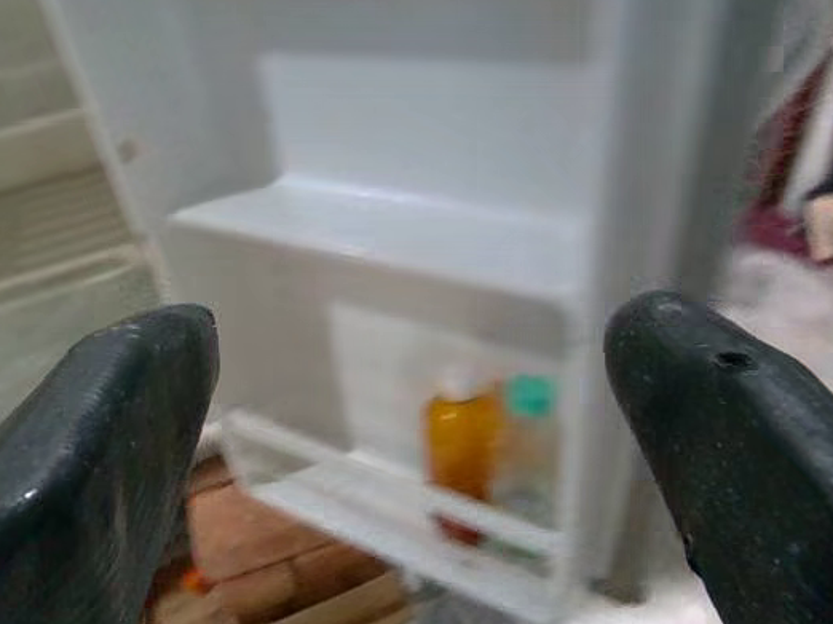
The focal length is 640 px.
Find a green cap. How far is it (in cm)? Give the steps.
Location: (529, 393)
Opposite edges: (530, 375), (530, 417)
Apparent span = 417 − 375 = 42 px
True span ≈ 3.0 cm
Distance = focal length × true span ÷ apparent span = 640 × 3.0 ÷ 42 = 45.7 cm
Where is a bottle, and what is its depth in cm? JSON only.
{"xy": [465, 412], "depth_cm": 49.8}
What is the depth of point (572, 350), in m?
0.352
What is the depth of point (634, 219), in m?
0.318
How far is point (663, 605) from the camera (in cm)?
83.4
